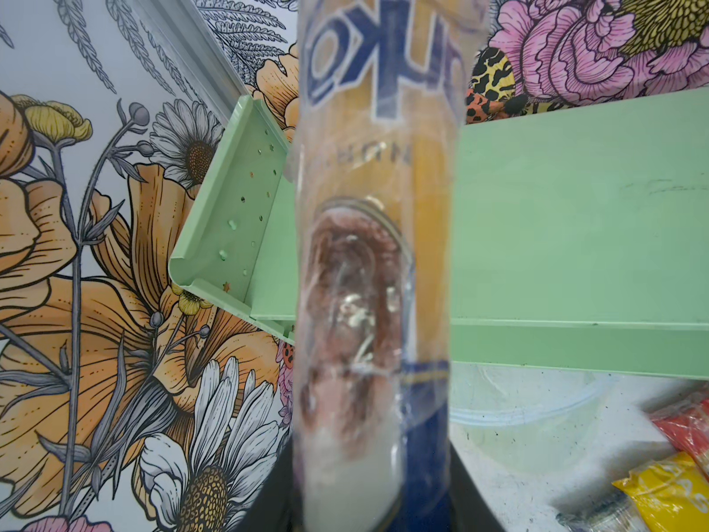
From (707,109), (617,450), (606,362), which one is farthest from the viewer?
(617,450)

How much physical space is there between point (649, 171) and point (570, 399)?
1.005 feet

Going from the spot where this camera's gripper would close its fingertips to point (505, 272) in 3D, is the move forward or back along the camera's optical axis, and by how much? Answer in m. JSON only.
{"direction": "forward", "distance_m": 0.128}

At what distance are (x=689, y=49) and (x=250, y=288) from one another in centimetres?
50.9

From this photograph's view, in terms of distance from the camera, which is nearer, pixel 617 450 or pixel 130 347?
pixel 130 347

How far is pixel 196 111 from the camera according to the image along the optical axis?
0.372 metres

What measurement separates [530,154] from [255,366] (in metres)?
0.438

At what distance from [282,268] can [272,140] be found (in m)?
0.146

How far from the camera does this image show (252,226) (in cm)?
31.1

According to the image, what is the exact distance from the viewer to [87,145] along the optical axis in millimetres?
263

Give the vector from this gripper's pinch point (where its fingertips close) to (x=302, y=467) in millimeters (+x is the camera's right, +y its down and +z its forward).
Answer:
(-13, -13, -39)

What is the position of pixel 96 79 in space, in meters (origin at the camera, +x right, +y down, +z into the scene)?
(-0.228, -0.155, 0.270)

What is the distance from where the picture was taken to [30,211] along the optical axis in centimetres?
23.0

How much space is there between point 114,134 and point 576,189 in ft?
1.348

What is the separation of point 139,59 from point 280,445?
0.533 meters

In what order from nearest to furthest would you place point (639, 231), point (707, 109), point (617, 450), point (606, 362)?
point (639, 231) < point (707, 109) < point (606, 362) < point (617, 450)

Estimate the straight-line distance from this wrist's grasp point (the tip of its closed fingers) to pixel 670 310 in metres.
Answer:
0.215

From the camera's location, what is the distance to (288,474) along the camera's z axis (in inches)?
2.72

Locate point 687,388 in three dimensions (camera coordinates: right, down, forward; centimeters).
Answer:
(42.4, 14.5, 36.6)

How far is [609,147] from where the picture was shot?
240mm

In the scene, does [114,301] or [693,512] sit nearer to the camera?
[114,301]

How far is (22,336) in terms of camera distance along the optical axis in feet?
0.740

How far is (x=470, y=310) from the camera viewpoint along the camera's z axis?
0.722 ft

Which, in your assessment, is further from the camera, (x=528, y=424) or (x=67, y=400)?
(x=528, y=424)

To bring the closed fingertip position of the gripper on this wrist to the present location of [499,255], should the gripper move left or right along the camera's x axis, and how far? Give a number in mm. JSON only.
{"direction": "right", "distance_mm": 112}

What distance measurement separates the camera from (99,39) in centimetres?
27.3

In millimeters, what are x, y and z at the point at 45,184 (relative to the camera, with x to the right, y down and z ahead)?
(-236, -59, 238)
